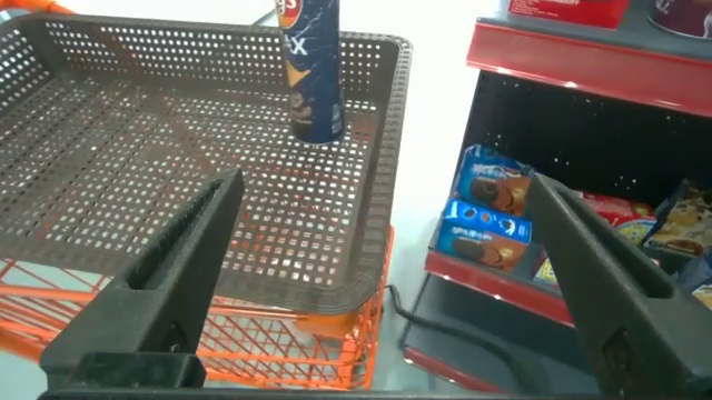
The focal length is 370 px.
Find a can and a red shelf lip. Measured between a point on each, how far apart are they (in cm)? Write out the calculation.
Can: pixel (307, 17), depth ≈ 29.6 cm
Red shelf lip: pixel (659, 79), depth ≈ 28.9 cm
Difference in the image plane ≈ 28.6 cm
Depth difference = 29.6 − 28.9 = 0.7 cm
Total distance = √(difference in the image plane² + depth difference²) = √(28.6² + 0.7²) = 28.6 cm
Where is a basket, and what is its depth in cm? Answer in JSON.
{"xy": [145, 100], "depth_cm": 47.9}
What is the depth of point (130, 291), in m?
0.077
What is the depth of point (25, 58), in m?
0.476
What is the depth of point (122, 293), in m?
0.077
